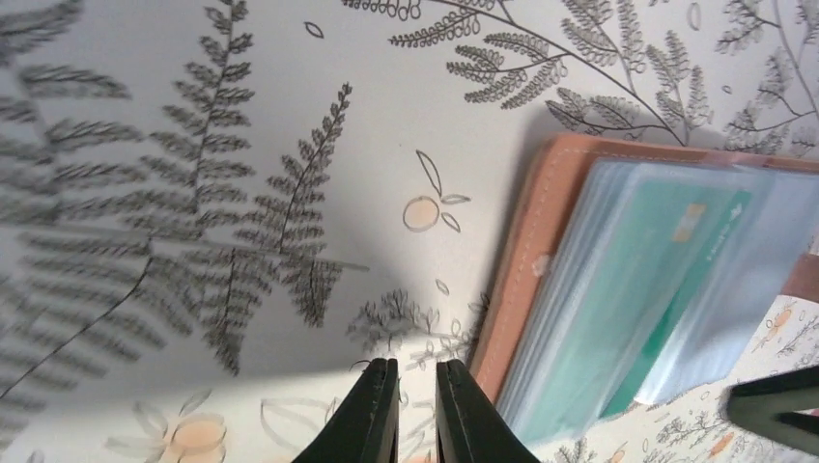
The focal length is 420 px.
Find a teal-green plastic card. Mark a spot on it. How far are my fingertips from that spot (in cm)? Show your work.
Where the fingertips would meet: pixel (419, 381), depth ≈ 9.5 cm
Teal-green plastic card: pixel (732, 214), depth ≈ 11.7 cm
Ahead = object depth - fingertip depth = 11.7 - 9.5 = 2.2 cm
Right of the fingertips ≈ 8.9 cm
Down from the fingertips ≈ -3.9 cm
Total distance = √(ahead² + right² + down²) = √(2.2² + 8.9² + (-3.9)²) = 10.0 cm
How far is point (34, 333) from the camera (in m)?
0.066
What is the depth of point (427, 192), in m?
0.087
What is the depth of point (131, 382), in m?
0.077
